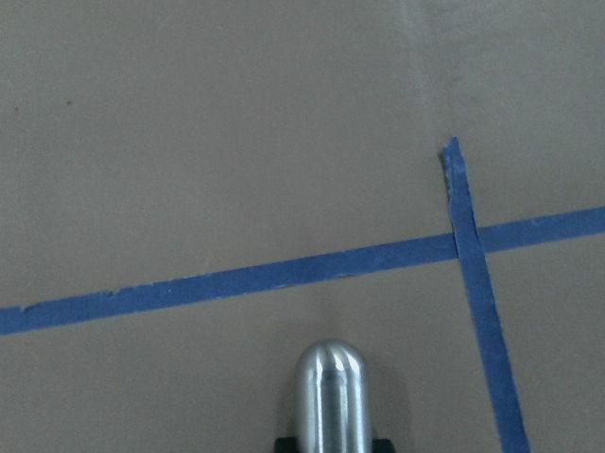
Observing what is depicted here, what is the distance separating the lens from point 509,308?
0.530 ft

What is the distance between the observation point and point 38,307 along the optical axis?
0.162 meters

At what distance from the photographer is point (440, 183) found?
16.9 centimetres

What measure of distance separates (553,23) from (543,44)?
11 millimetres

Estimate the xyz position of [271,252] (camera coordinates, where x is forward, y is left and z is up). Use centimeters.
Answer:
(16.5, 1.2, -0.9)

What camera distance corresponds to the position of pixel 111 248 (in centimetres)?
16.5

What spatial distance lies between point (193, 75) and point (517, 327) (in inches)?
6.17

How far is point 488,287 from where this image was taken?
0.163m

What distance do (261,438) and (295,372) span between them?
0.084 ft

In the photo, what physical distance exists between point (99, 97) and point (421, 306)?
0.487ft

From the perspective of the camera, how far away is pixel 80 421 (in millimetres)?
156

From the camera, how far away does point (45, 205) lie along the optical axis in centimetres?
16.8

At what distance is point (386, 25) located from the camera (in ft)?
0.585

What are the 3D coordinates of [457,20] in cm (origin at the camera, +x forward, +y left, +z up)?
(17.8, -6.3, 8.5)

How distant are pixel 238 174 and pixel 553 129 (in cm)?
12.4

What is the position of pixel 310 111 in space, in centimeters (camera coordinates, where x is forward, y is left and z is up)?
(17.3, -0.3, 4.6)

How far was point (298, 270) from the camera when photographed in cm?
16.4

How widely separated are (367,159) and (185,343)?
97 mm

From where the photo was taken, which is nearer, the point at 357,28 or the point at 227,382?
the point at 227,382
